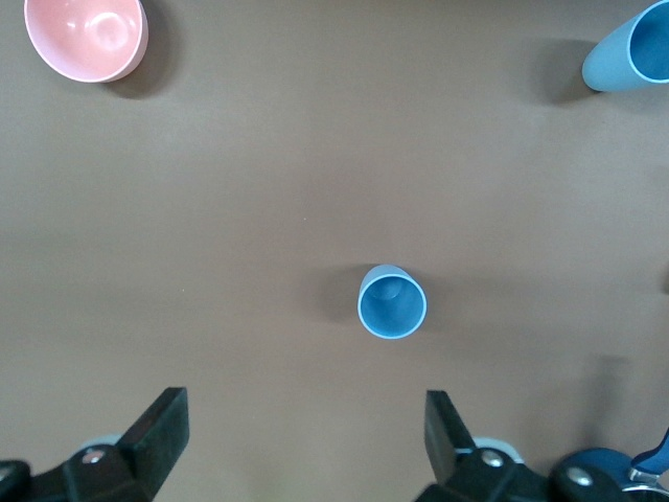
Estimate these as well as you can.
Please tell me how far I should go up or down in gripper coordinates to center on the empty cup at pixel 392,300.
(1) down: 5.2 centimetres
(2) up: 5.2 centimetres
(1) down: 5.2 centimetres

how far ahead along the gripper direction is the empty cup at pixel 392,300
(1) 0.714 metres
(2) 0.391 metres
(2) 0.391 metres

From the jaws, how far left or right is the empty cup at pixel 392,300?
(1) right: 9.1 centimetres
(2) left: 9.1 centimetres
(1) right: 9.1 centimetres

